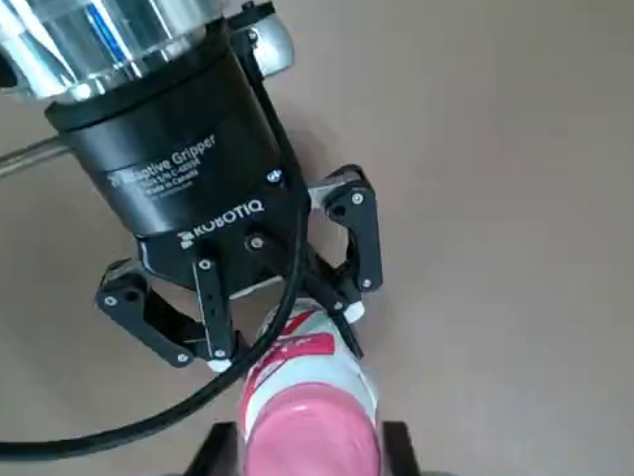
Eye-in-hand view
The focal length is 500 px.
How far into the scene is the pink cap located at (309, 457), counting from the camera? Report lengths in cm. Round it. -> roughly 14 cm
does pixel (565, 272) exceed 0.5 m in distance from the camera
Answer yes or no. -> no
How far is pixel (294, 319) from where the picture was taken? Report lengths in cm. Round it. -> roughly 22 cm
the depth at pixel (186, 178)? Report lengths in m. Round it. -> roughly 0.17 m
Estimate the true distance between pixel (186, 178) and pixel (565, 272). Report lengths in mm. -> roughly 276 mm
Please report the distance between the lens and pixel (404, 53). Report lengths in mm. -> roughly 348 mm
